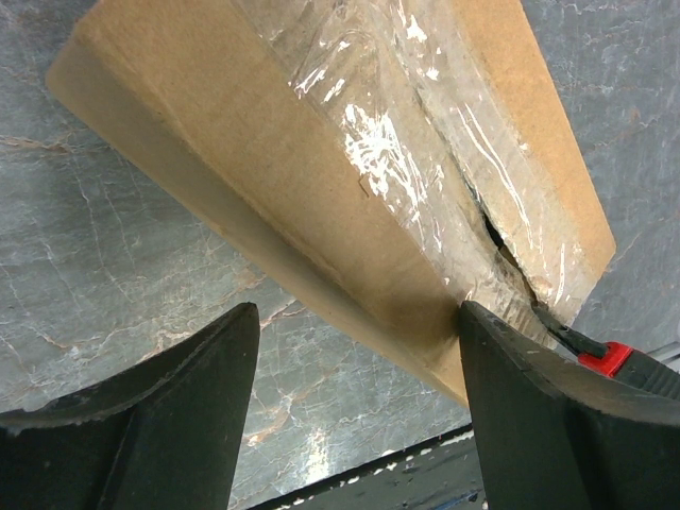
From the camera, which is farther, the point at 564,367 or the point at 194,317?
the point at 194,317

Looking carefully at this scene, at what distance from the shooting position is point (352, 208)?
0.365ft

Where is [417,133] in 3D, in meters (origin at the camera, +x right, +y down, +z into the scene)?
(0.020, -0.031, 0.117)

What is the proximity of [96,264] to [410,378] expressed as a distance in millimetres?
209

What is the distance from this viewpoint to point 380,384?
0.980ft

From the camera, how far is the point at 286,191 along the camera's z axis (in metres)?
0.102

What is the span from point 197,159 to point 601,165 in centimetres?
40.4

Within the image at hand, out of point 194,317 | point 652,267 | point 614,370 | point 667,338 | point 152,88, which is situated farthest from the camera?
point 667,338

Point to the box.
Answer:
(329, 159)

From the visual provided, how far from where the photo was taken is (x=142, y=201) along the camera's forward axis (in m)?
0.195

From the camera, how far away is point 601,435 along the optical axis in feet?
0.195

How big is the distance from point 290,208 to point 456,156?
0.169ft

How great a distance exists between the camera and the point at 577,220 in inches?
6.39

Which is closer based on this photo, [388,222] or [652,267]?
[388,222]

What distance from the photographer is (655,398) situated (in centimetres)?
7.5

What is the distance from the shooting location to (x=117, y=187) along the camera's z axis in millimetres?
189

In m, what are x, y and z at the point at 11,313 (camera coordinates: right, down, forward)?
(-0.124, 0.022, 0.178)

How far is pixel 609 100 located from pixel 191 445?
0.423 m
